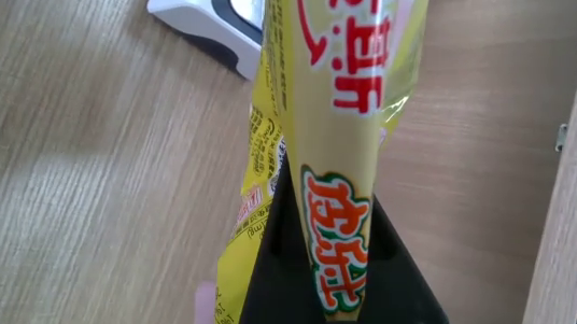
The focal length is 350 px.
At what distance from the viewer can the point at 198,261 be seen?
0.312 m

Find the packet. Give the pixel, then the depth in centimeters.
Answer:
(346, 88), 4.7 centimeters

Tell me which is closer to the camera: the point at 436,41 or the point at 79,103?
the point at 79,103

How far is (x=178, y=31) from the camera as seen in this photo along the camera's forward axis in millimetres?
267

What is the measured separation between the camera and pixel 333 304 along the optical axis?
0.065m

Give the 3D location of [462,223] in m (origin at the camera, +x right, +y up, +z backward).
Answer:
(0.199, -0.070, -0.399)

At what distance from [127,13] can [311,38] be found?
0.237 meters

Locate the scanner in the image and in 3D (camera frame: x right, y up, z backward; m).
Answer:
(211, 12), at (-0.050, 0.098, -0.233)

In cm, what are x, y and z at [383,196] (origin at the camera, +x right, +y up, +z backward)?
(12.6, -4.5, -46.3)

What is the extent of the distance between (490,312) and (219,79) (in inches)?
13.96

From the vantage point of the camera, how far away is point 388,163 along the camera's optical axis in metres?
0.475

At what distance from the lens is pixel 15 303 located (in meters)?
0.212

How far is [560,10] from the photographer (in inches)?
15.82

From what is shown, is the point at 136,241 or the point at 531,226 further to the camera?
the point at 531,226

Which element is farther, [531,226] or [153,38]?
[531,226]

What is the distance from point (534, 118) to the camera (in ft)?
1.253

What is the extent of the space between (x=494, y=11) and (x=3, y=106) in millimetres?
521

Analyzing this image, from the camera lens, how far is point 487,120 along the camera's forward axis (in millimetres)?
416

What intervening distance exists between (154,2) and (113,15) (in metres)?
0.029
